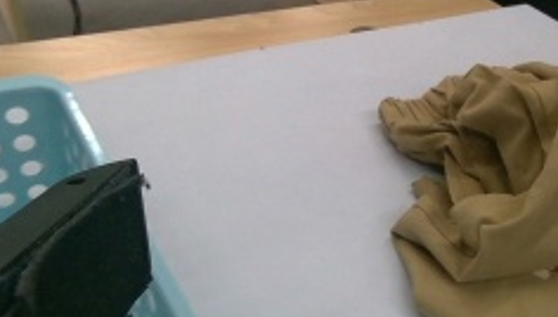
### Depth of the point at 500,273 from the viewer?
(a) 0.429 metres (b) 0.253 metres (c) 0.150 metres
b

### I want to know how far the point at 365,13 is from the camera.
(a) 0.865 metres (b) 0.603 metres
b

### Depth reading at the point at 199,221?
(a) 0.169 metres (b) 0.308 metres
b

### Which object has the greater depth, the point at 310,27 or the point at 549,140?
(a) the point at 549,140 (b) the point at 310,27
b

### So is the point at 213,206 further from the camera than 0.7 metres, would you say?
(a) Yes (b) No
b

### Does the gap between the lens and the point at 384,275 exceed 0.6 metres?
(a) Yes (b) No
b

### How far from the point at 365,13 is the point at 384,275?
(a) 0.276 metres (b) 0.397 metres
b

